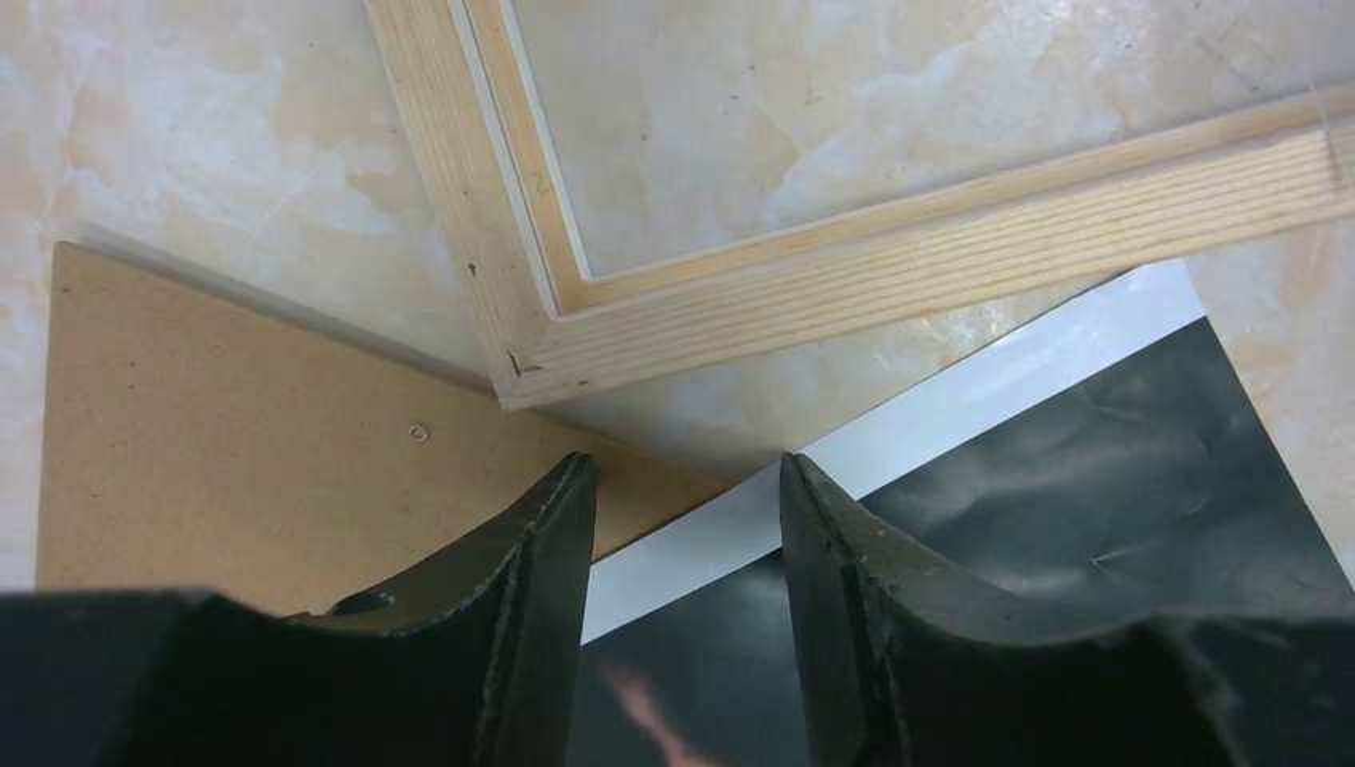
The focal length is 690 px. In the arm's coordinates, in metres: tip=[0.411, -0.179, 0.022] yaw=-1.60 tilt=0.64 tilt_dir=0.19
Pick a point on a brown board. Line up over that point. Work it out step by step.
Brown board: pixel (242, 478)
Going straight down, the gripper lands at: (691, 466)
Error right in the picture ≈ -0.110 m
Error up in the picture ≈ -0.008 m
Picture right, in the arm's axes = (cos(yaw), sin(yaw)) = (cos(-1.60), sin(-1.60)) = (-0.029, -1.000)
Picture up, in the arm's axes = (-sin(yaw), cos(yaw)) = (1.000, -0.029)
Move = error right × picture right + error up × picture up = -0.110 × (-0.029, -1.000) + (-0.008) × (1.000, -0.029) = (-0.005, 0.110) m
Goal = tip + move = (0.411, -0.179) + (-0.005, 0.110) = (0.406, -0.069) m
Length of the move = √((-0.005)² + 0.110²) = 0.110 m
Lined up before the move (within 0.02 m)? 0.110 ≥ 0.02, so no
